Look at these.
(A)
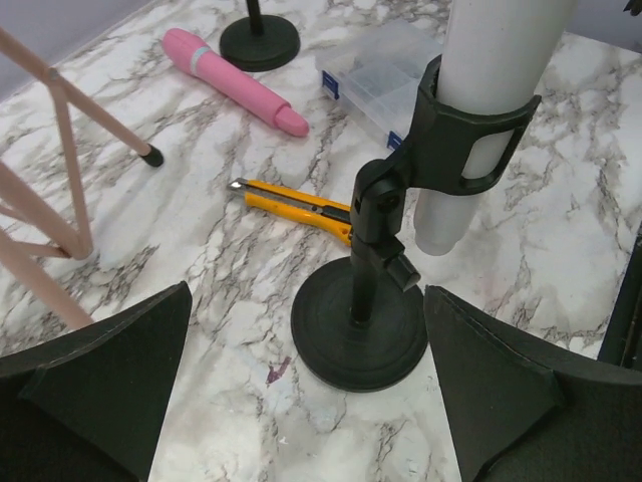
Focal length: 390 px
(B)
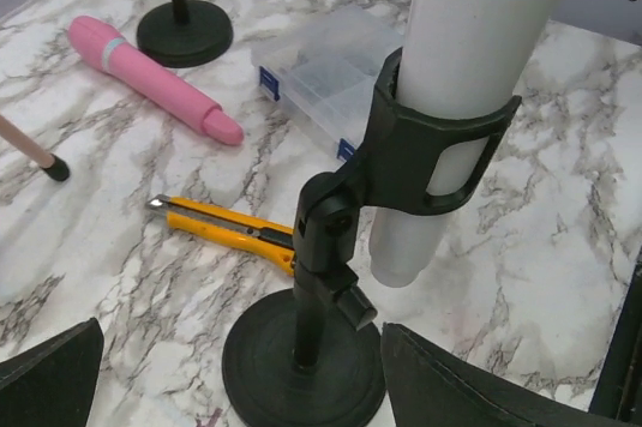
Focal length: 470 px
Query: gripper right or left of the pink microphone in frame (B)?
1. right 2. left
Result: 1
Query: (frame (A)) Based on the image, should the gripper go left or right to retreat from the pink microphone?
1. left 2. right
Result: 2
